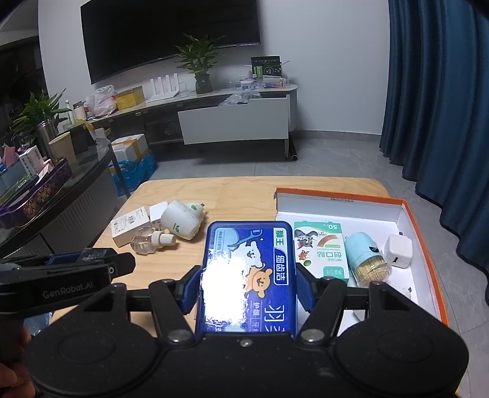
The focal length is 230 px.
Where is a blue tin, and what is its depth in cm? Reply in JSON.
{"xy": [248, 285], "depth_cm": 11.5}
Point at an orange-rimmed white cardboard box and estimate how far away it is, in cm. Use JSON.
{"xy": [377, 216], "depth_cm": 34.1}
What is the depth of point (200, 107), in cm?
119.0
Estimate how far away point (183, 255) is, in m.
0.34
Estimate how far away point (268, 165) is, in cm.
132.4
